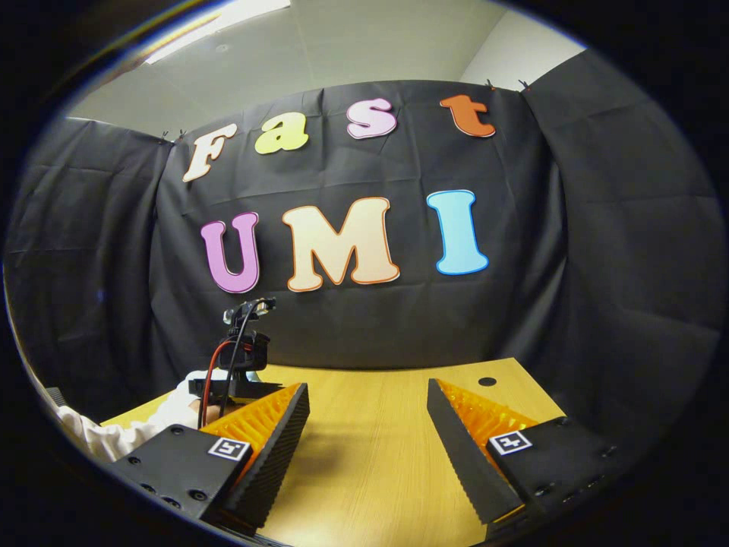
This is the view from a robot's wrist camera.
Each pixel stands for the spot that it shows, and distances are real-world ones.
Measure the straight-line distance from the spot at pixel x=540, y=355 to the spot at pixel x=515, y=141. Round it. Answer in a sentence.
Answer:
The spot at pixel x=540, y=355 and the spot at pixel x=515, y=141 sit about 97cm from each other.
How far apart are the spot at pixel x=257, y=255 and the spot at pixel x=222, y=254 in real space, point to point? Round it. Answer in a sentence.
Answer:
Between the spot at pixel x=257, y=255 and the spot at pixel x=222, y=254, the distance is 17cm.
Camera distance of the spot at pixel x=410, y=330? Round it. Answer in a sentence.
Answer:
The range from the camera to the spot at pixel x=410, y=330 is 76cm.
is the spot at pixel x=222, y=254 behind the spot at pixel x=354, y=415 depth-wise
Answer yes or no.
Answer:
yes
Tell me how much more distant the spot at pixel x=540, y=355 is than the spot at pixel x=525, y=412. Round it. Answer in a sentence.
Answer:
The spot at pixel x=540, y=355 is farther from the camera than the spot at pixel x=525, y=412 by 30cm.
